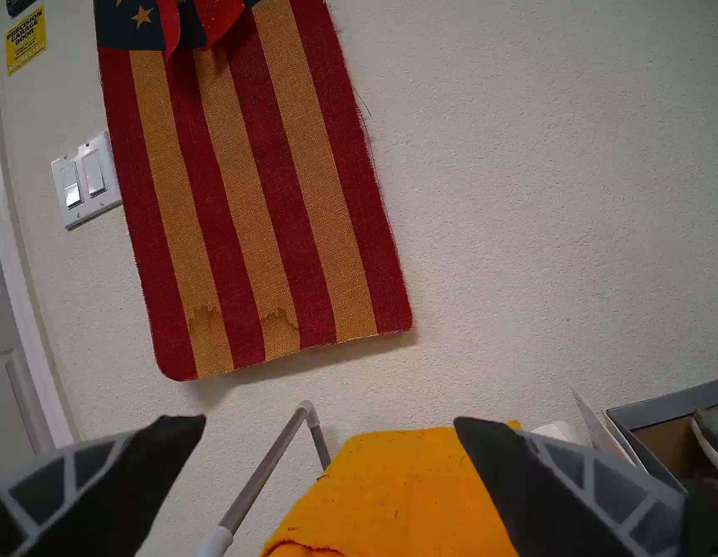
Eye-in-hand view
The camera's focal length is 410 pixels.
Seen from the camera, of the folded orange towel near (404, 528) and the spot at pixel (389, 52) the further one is the spot at pixel (389, 52).
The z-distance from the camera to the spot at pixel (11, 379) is 1057 millimeters.
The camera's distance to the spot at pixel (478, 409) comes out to 485 millimeters.
